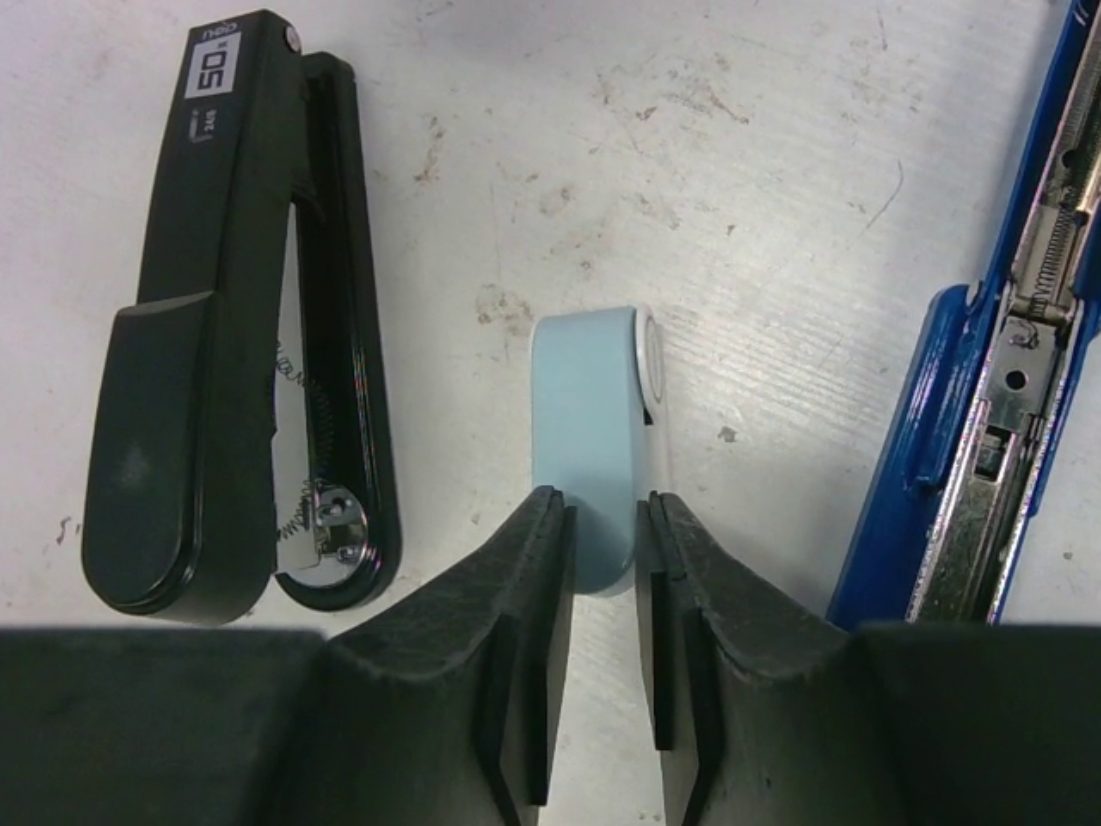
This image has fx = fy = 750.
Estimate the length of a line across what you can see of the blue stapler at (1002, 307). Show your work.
Actual span: about 3.4 cm
Endpoints: (946, 289), (1091, 338)
Span in pixels = sqrt((1091 - 946)^2 + (338 - 289)^2) = 153 px
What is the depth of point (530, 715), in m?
0.099
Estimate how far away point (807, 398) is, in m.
0.182
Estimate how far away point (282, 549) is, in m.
0.169
